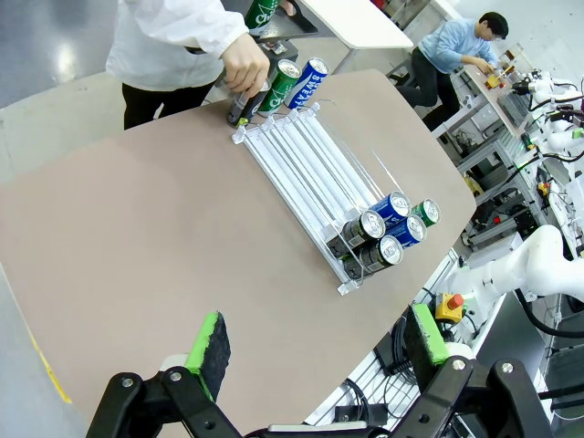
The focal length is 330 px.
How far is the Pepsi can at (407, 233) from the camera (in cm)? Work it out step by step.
Physical size ≈ 4.6 cm
Opposite edges: (401, 222), (414, 244)
Size in pixels = sqrt((414 - 401)^2 + (244 - 222)^2) = 26 px
Distance = focal length * physical size / size in pixels = 330 * 4.6 / 26 = 58.4 cm
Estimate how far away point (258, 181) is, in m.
0.63
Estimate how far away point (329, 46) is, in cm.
272.4
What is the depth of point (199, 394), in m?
0.09
